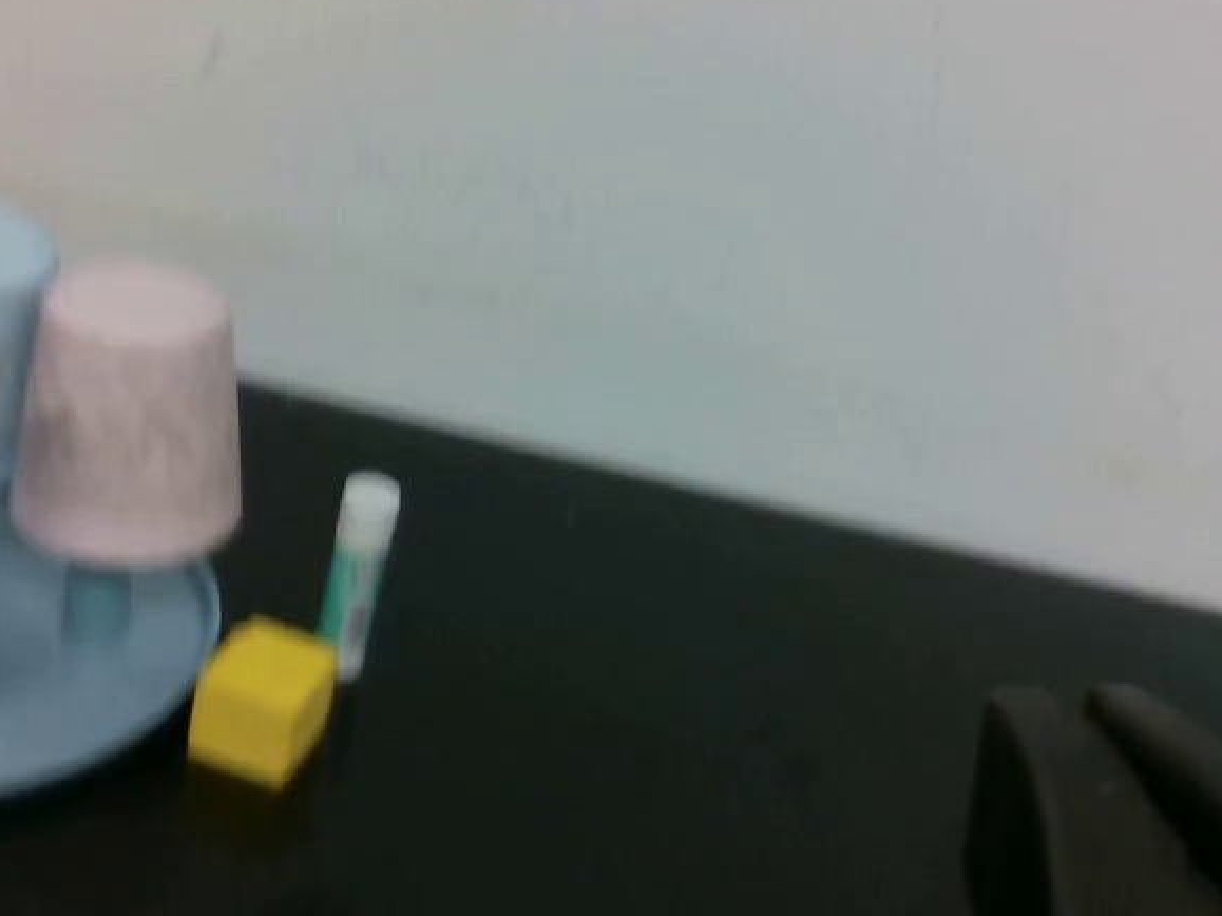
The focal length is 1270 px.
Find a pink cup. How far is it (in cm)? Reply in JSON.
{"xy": [125, 410], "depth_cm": 35.5}
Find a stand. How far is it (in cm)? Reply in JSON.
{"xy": [83, 674], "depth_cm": 39.4}
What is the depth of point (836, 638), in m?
0.514
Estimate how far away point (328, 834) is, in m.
0.368
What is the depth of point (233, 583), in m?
0.453
